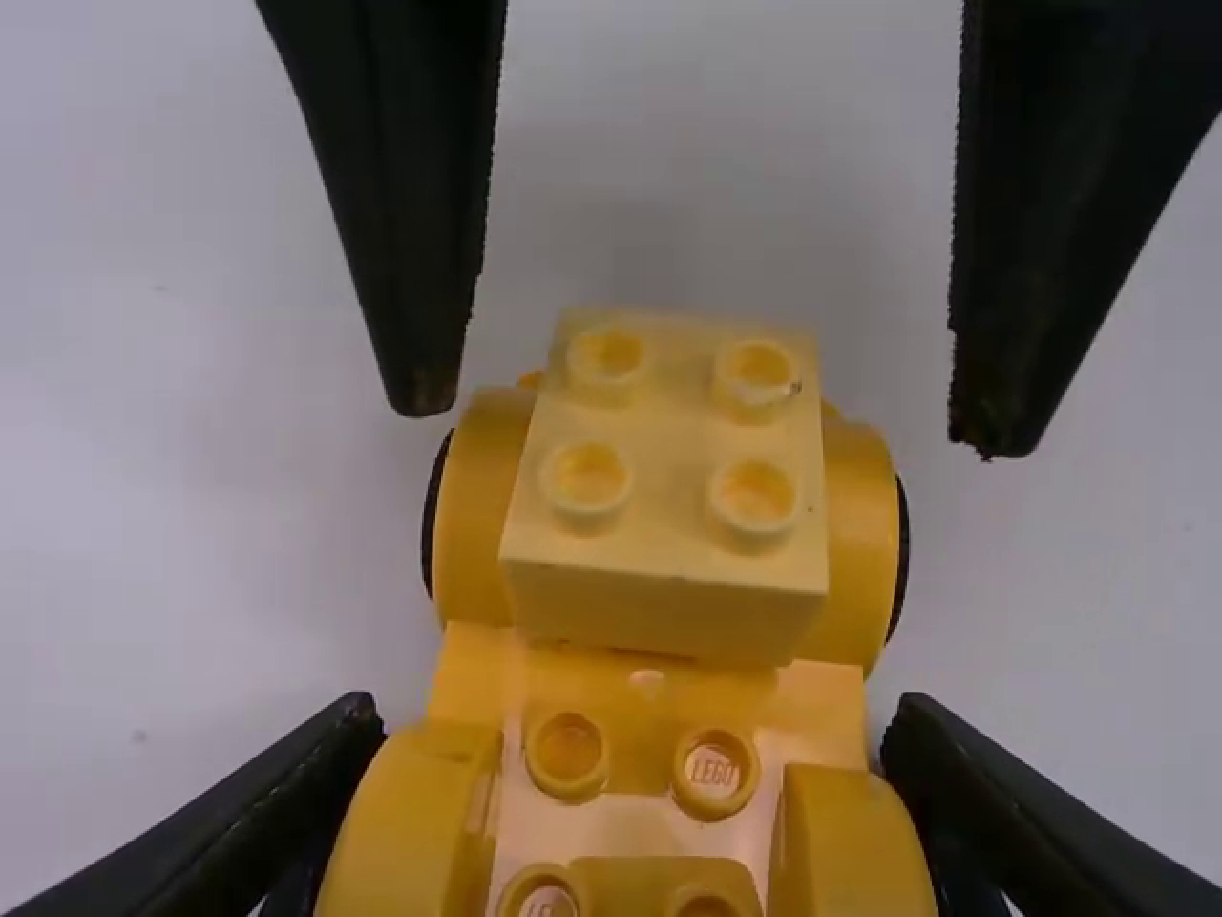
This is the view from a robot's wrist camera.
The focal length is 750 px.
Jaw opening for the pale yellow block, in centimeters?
Approximately 3.2 centimeters
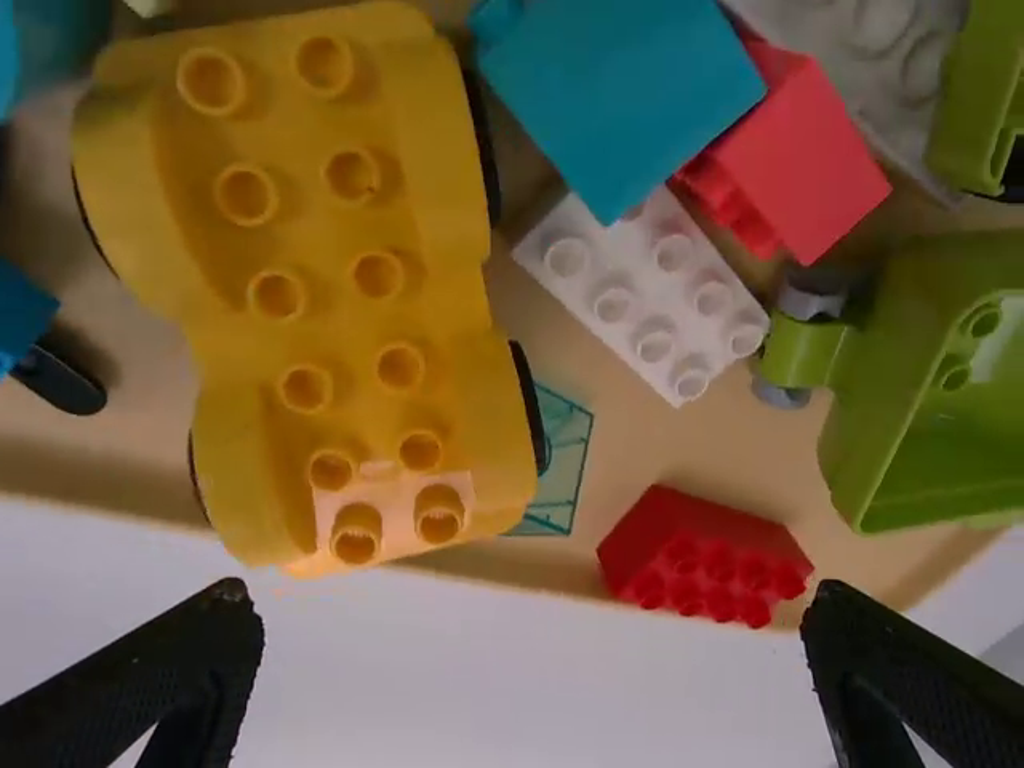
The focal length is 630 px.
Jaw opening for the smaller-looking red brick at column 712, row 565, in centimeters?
Approximately 3.7 centimeters
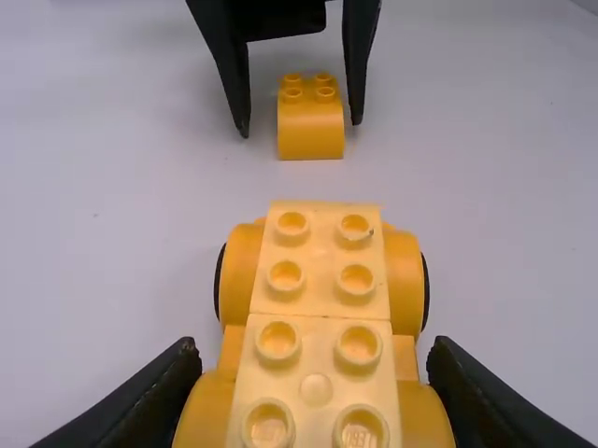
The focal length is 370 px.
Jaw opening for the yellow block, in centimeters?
Approximately 3.2 centimeters
